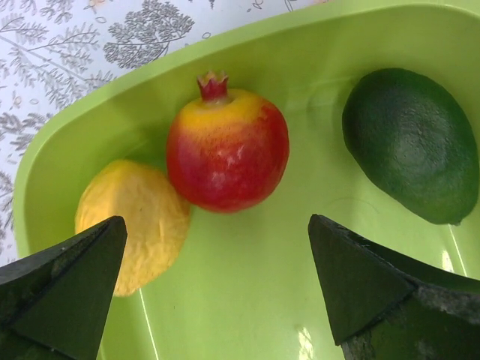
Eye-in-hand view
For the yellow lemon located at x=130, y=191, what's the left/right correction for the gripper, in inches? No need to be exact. left: 2
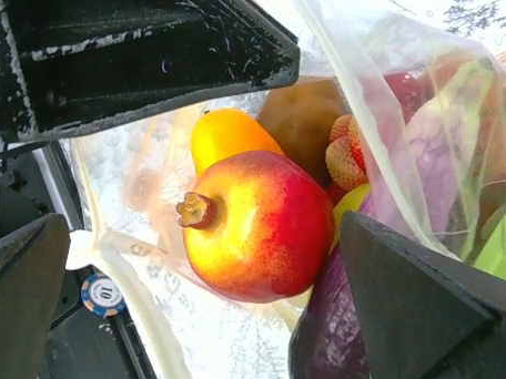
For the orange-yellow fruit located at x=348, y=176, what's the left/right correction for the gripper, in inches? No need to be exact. right: 3
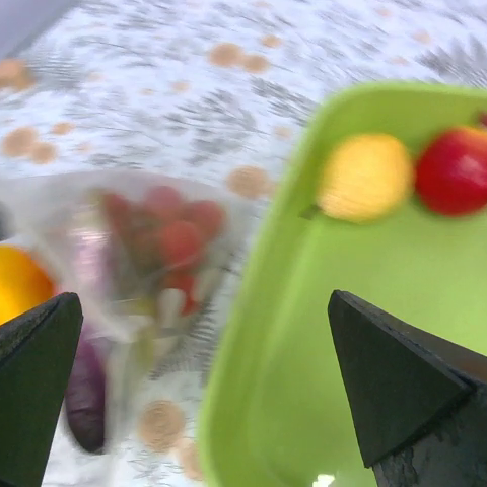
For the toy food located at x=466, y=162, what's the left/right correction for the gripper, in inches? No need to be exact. right: 8
